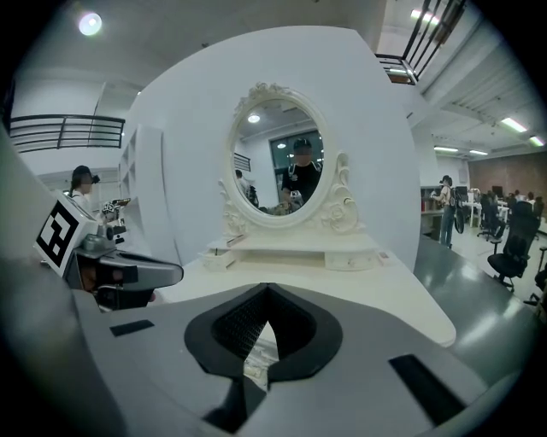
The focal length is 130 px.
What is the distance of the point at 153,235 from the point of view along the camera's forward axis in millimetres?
852

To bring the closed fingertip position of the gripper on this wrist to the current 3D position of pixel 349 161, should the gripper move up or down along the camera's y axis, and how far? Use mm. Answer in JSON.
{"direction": "up", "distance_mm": 278}

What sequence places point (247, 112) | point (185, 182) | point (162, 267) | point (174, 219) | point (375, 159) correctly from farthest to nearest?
1. point (174, 219)
2. point (185, 182)
3. point (247, 112)
4. point (375, 159)
5. point (162, 267)

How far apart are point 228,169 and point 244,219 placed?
0.911ft

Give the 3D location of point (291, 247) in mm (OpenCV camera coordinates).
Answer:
(68, 104, 465)

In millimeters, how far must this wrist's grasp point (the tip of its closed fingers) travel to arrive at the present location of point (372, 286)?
371

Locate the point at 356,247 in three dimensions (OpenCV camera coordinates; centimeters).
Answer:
(27.3, 8.9, 37.1)

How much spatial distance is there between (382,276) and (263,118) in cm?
80.9

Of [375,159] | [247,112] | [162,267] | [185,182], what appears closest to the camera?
[162,267]

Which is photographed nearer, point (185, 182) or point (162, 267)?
point (162, 267)

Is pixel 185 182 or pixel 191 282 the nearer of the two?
pixel 191 282

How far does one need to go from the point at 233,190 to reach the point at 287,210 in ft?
0.944

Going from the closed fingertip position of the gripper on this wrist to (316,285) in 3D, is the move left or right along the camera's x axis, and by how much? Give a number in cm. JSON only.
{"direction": "right", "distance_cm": 14.2}

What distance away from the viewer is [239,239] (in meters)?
0.622

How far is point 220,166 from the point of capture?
0.669m

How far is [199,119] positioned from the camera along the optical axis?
678 mm

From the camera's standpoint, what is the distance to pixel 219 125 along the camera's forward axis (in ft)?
2.053

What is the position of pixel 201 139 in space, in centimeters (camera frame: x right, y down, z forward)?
(-46.2, -52.2, 69.7)

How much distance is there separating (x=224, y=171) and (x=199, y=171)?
0.852ft

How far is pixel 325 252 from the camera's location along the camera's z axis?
1.341 ft

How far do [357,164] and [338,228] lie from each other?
0.873 feet

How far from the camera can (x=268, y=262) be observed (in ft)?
1.817

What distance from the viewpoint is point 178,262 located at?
103.1 cm

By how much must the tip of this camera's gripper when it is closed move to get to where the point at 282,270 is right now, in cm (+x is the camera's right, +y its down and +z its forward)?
(4.6, 14.3, 37.4)

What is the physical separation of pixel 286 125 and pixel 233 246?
602 millimetres

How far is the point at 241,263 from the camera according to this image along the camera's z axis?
0.576 m

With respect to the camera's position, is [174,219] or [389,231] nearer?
[389,231]
